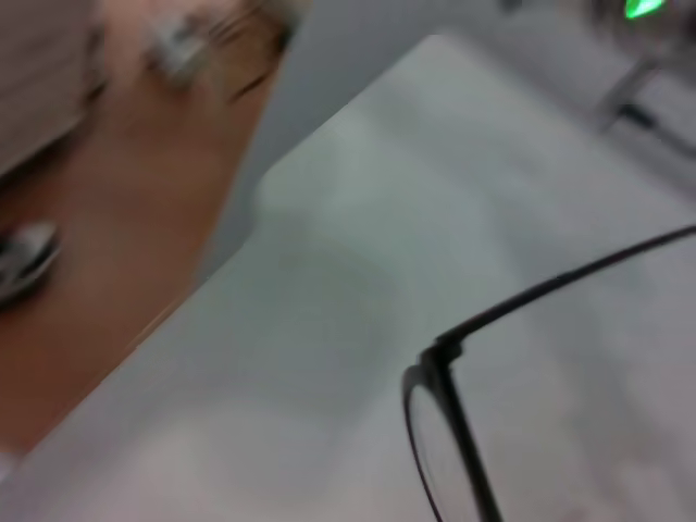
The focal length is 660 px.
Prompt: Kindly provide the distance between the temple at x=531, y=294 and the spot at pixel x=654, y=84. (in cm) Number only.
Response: 37.1

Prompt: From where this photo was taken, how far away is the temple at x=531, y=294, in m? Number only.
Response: 0.573

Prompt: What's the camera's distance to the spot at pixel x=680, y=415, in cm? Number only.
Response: 54.1

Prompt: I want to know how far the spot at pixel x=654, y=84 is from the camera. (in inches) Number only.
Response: 30.7

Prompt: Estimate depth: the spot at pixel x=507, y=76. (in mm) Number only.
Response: 844

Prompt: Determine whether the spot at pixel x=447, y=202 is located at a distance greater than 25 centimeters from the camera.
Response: Yes.

